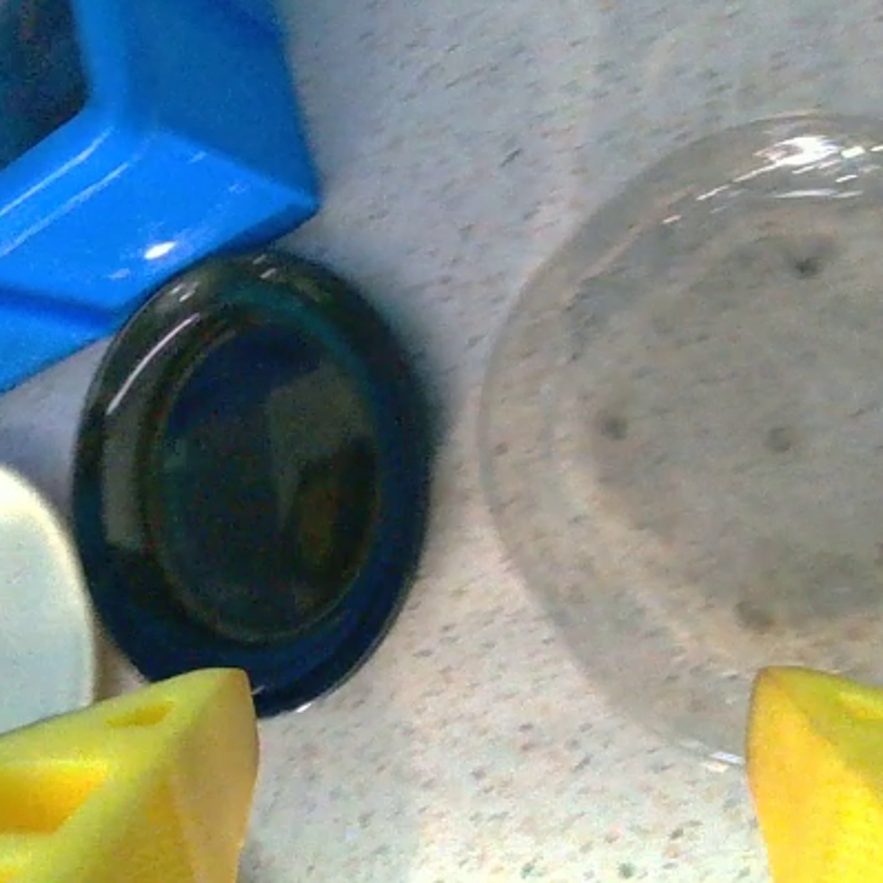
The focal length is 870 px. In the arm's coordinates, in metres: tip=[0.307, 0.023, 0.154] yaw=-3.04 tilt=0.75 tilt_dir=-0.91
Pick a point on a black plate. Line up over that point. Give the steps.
Black plate: pixel (254, 453)
Spot straight below the gripper: (750, 604)
Gap right in the image: about -0.159 m
Gap up in the image: about 0.046 m
Image right, in the arm's axes = (cos(yaw), sin(yaw)) = (cos(-3.04), sin(-3.04)) = (-0.995, -0.101)
Image up, in the arm's axes = (-sin(yaw), cos(yaw)) = (0.101, -0.995)
Move = gap right * image right + gap up * image up = -0.159 * (-0.995, -0.101) + 0.046 * (0.101, -0.995) = (0.163, -0.030) m
Goal = tip + move = (0.307, 0.023) + (0.163, -0.030) = (0.470, -0.007) m
Length of the move = sqrt(0.163^2 + (-0.030)^2) = 0.166 m
Lined up already (within 0.02 m)? 0.166 >= 0.02, so no
